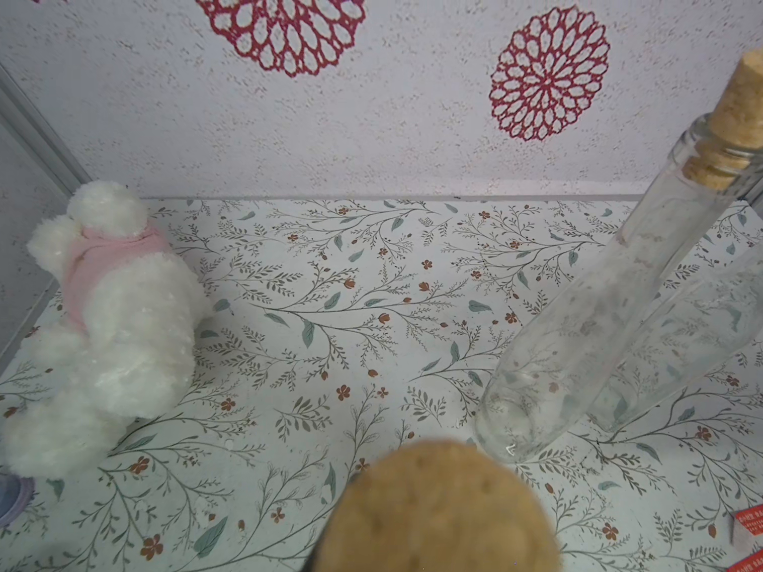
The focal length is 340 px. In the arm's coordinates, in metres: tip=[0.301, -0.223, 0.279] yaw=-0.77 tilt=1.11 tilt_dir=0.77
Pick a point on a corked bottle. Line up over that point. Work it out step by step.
Corked bottle: at (560, 359)
Where the gripper would land: (428, 488)
Gap right in the image ≈ 0.094 m
Gap up in the image ≈ 0.087 m
Image right, in the arm's axes = (cos(yaw), sin(yaw)) = (cos(-0.77), sin(-0.77)) = (0.718, -0.696)
Image up, in the arm's axes = (-sin(yaw), cos(yaw)) = (0.696, 0.718)
Move = gap right · image right + gap up · image up = 0.094 · (0.718, -0.696) + 0.087 · (0.696, 0.718) = (0.128, -0.003) m
Target = tip + move = (0.301, -0.223) + (0.128, -0.003) = (0.429, -0.226) m
Length of the move = √(0.128² + (-0.003)²) = 0.128 m
Lined up before moving (within 0.02 m)? 0.128 ≥ 0.02, so no
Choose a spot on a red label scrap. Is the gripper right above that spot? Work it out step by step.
Red label scrap: at (761, 568)
Where the gripper would land: (428, 488)
Gap right in the image ≈ 0.336 m
Gap up in the image ≈ -0.019 m
Image right, in the arm's axes = (cos(yaw), sin(yaw)) = (cos(-0.77), sin(-0.77)) = (0.718, -0.696)
Image up, in the arm's axes = (-sin(yaw), cos(yaw)) = (0.696, 0.718)
Move = gap right · image right + gap up · image up = 0.336 · (0.718, -0.696) + (-0.019) · (0.696, 0.718) = (0.228, -0.247) m
Target = tip + move = (0.301, -0.223) + (0.228, -0.247) = (0.529, -0.470) m
Length of the move = √(0.228² + (-0.247)²) = 0.336 m
Lined up (within 0.02 m)? 0.336 ≥ 0.02, so no
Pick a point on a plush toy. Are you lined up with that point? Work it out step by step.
Plush toy: at (134, 300)
Where the gripper would land: (428, 488)
Gap right in the image ≈ -0.270 m
Gap up in the image ≈ 0.175 m
Image right, in the arm's axes = (cos(yaw), sin(yaw)) = (cos(-0.77), sin(-0.77)) = (0.718, -0.696)
Image up, in the arm's axes = (-sin(yaw), cos(yaw)) = (0.696, 0.718)
Move = gap right · image right + gap up · image up = -0.270 · (0.718, -0.696) + 0.175 · (0.696, 0.718) = (-0.072, 0.314) m
Target = tip + move = (0.301, -0.223) + (-0.072, 0.314) = (0.229, 0.091) m
Length of the move = √((-0.072)² + 0.314²) = 0.322 m
Lined up (within 0.02 m)? 0.322 ≥ 0.02, so no
